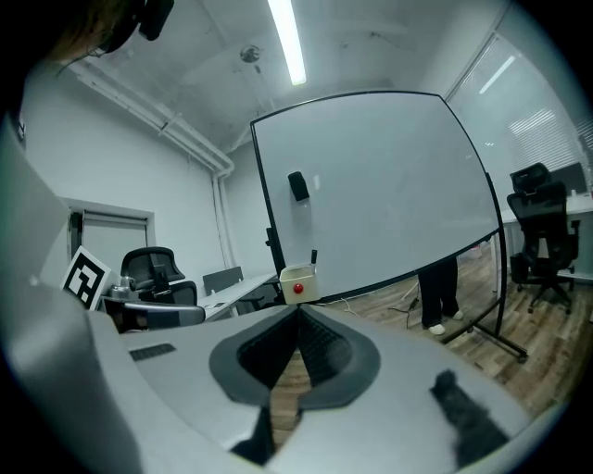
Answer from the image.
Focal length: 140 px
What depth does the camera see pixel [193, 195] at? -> About 1.76 metres.
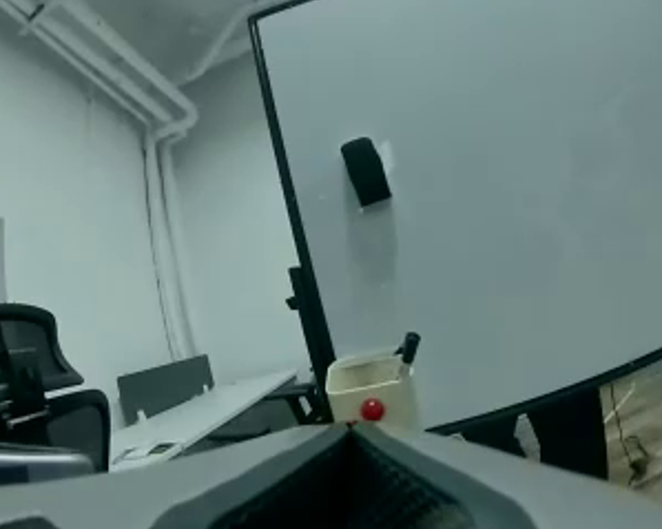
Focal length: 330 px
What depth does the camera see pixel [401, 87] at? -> About 0.55 metres.
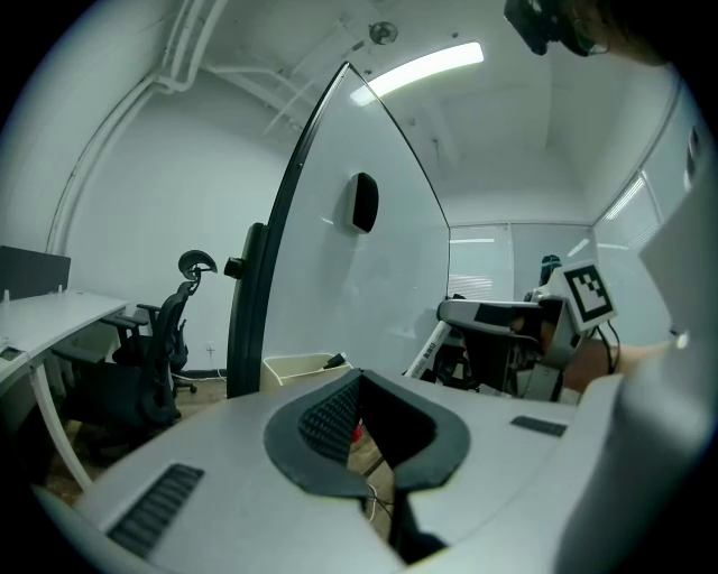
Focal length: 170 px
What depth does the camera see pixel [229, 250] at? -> About 1.54 metres.
